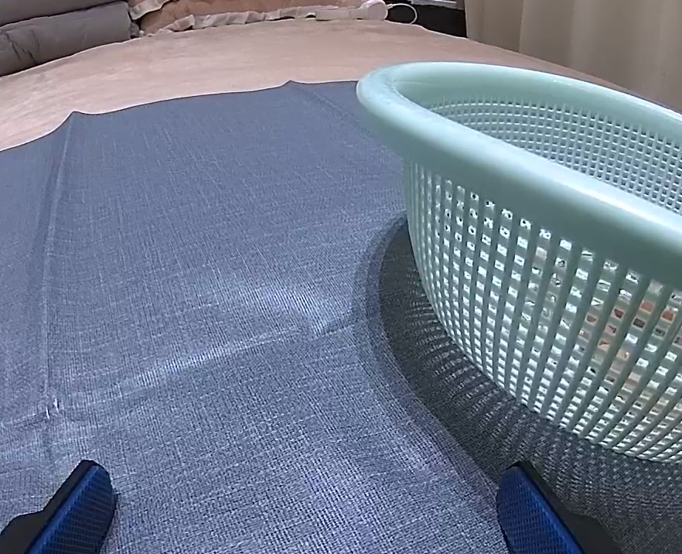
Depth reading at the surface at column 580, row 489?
10.7 centimeters
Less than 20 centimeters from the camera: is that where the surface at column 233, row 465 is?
yes
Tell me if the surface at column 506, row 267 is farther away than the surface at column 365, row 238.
no
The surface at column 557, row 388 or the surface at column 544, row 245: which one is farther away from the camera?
the surface at column 557, row 388
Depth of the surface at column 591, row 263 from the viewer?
8.4 centimeters
